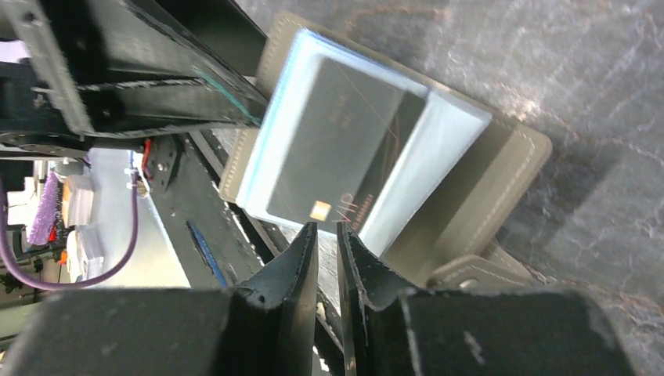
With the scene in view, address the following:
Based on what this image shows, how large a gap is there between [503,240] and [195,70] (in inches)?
6.03

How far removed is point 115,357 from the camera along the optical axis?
30mm

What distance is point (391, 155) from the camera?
0.546 feet

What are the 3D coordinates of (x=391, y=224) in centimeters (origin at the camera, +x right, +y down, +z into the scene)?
(3.2, 1.8, 17.4)

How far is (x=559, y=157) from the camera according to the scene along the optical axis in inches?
5.16

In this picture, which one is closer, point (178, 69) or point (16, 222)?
point (178, 69)

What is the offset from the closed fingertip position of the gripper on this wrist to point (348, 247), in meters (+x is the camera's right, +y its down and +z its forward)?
(0.007, 0.001, -0.042)

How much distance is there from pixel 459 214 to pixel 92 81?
0.555ft

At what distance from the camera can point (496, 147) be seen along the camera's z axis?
0.14 metres

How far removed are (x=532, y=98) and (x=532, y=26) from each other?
0.03 metres

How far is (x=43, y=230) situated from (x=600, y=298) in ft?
3.27

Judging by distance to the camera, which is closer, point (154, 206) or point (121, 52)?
point (121, 52)

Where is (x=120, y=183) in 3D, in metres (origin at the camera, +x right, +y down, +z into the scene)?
(-0.335, -0.009, 0.535)

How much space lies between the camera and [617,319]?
120 mm

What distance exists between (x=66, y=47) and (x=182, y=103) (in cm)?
4.6

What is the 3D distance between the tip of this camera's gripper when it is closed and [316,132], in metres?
0.04

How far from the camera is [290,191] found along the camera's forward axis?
0.17 m

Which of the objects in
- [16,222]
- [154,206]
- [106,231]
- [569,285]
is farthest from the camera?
[16,222]

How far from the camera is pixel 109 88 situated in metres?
0.15

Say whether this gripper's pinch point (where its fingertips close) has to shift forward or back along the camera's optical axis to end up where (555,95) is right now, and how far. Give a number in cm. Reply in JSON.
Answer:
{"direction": "back", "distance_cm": 1.8}

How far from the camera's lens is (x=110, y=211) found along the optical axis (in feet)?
1.88

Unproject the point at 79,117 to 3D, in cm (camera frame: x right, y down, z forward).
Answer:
(-10.8, -3.1, 14.4)

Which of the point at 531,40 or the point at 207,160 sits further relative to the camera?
the point at 207,160

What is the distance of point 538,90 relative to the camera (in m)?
0.14

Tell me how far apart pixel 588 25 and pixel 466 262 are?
0.331 feet

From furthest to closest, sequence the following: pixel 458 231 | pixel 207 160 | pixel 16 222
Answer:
pixel 16 222
pixel 207 160
pixel 458 231

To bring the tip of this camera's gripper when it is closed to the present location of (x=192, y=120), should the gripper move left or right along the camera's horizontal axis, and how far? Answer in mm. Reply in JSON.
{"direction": "left", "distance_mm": 66}
